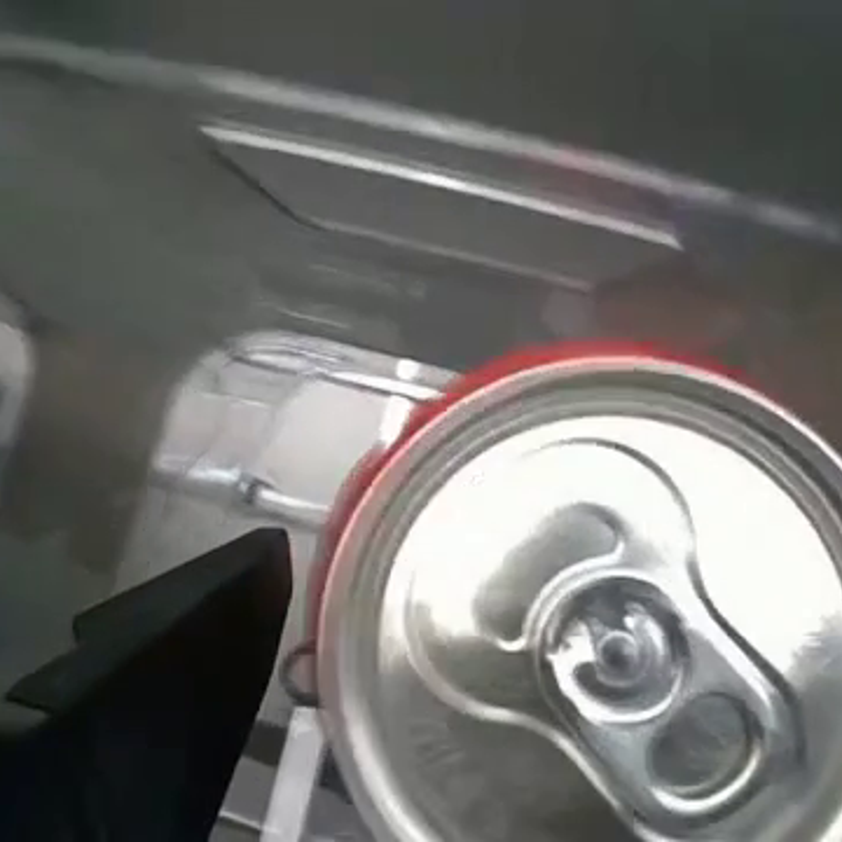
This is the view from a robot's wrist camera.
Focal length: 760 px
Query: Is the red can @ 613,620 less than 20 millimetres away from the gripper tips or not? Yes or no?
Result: no
